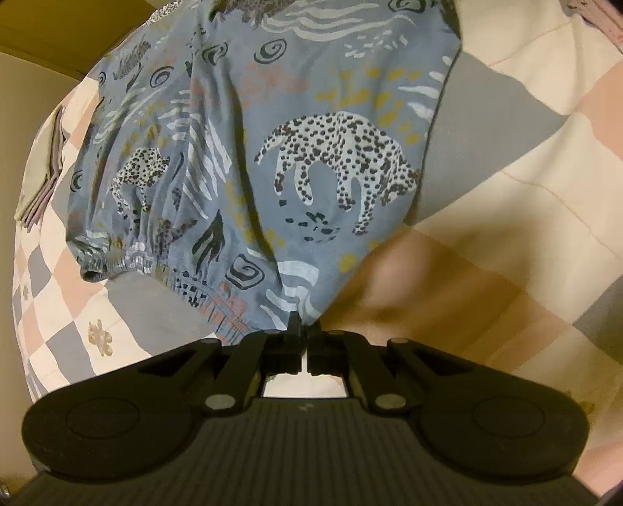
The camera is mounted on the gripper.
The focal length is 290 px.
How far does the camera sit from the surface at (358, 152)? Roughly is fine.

15 cm

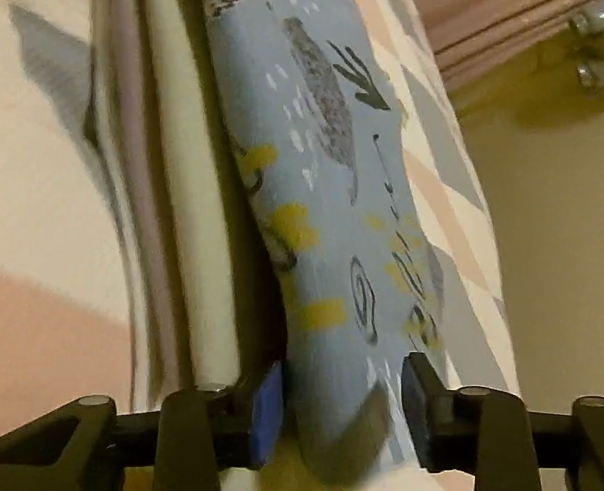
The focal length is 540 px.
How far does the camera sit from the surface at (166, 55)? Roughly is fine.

18 cm

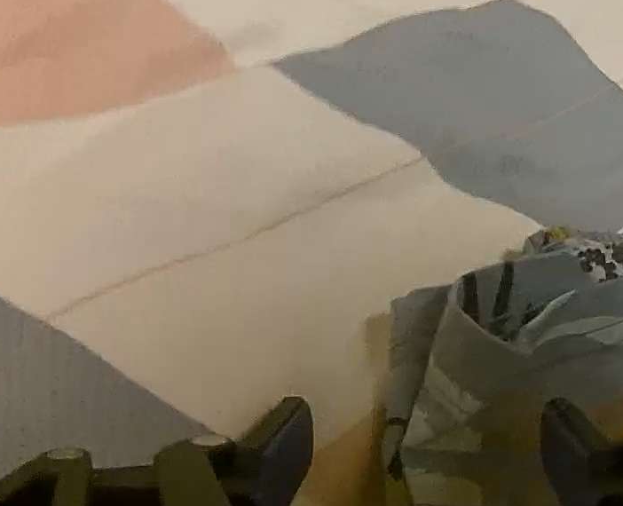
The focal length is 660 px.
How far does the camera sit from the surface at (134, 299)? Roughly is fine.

16 cm

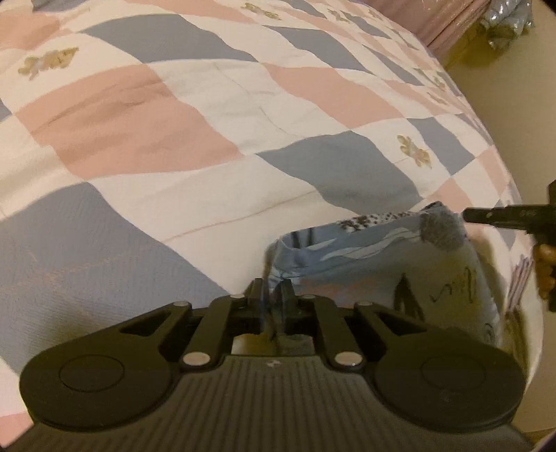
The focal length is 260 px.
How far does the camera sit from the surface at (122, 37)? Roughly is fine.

19 cm

